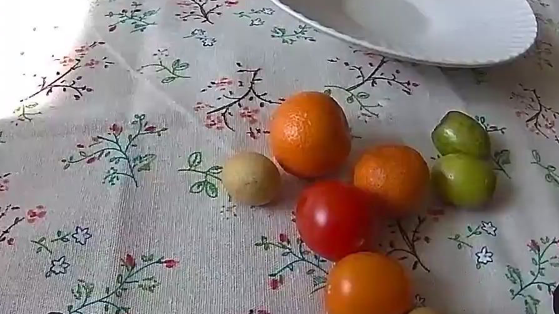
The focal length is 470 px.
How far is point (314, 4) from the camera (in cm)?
29.1
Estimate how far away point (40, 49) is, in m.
0.295
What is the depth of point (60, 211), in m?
0.219
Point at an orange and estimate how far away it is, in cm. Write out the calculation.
Position in the image: (309, 131)
Edges: (270, 142), (348, 127)
Size in pixels = sqrt((348 - 270)^2 + (142 - 127)^2) = 79 px
True size ≈ 3.7 cm
Distance from the camera = focal length * true size / size in pixels = 470 * 3.7 / 79 = 22.0 cm
